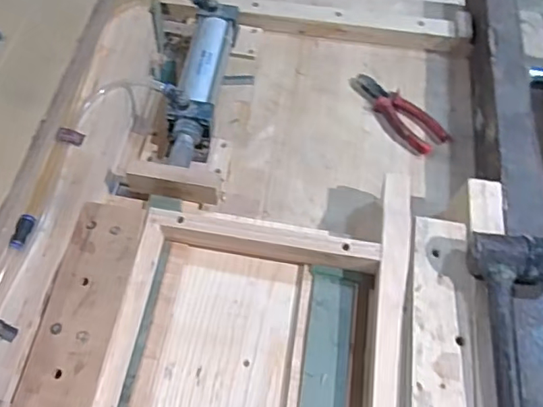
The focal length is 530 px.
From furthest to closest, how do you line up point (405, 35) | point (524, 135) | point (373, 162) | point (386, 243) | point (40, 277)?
1. point (405, 35)
2. point (373, 162)
3. point (524, 135)
4. point (386, 243)
5. point (40, 277)

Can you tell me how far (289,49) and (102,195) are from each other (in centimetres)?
37.8

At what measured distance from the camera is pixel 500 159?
672 millimetres

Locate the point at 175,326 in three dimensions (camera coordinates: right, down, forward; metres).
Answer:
(-0.111, 0.141, 0.609)

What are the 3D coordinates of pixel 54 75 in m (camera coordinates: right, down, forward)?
(-0.251, -0.148, 0.586)

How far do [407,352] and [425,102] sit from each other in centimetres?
40.1

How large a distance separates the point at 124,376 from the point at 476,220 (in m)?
0.428

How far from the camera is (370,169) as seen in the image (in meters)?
0.747

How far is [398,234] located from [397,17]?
404mm

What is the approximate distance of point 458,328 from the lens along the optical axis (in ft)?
1.891

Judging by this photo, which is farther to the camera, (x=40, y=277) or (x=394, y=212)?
(x=394, y=212)

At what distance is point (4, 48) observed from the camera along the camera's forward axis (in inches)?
23.86

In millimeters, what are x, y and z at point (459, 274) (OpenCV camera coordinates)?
(199, 75, 603)

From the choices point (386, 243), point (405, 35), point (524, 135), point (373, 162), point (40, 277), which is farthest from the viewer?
point (405, 35)

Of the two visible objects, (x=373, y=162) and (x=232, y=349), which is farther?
(x=373, y=162)

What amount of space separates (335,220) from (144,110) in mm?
320

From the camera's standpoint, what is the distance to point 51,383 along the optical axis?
0.521 m

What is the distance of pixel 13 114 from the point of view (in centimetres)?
56.4

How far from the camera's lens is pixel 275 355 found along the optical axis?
23.80 inches

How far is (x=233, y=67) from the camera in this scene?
818 mm

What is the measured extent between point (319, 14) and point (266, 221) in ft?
1.220

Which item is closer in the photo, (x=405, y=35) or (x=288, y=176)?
(x=288, y=176)

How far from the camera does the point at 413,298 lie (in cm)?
58.6
